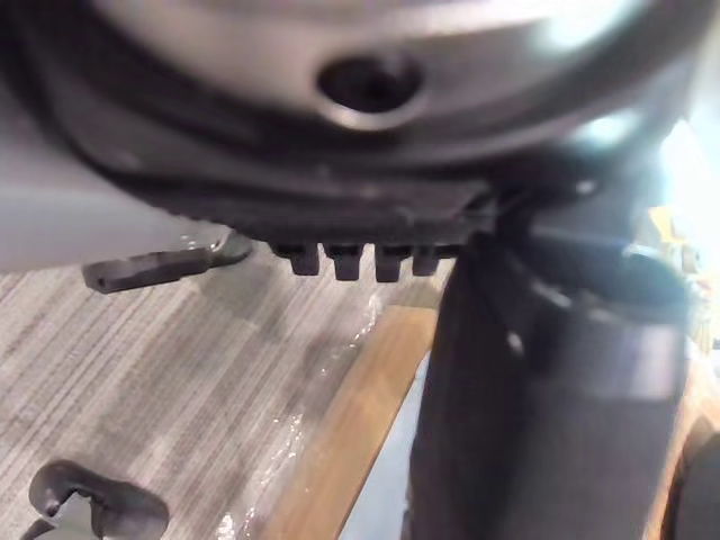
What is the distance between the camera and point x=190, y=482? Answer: approx. 58.1 cm
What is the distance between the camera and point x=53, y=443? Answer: approx. 49.5 cm
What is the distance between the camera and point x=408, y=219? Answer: approx. 6.3 cm
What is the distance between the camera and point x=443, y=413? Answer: approx. 6.1 cm
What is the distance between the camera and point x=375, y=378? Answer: approx. 59.4 cm
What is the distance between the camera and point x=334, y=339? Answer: approx. 70.1 cm
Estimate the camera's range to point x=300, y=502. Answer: approx. 56.7 cm
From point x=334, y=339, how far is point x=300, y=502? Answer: approx. 28.9 cm
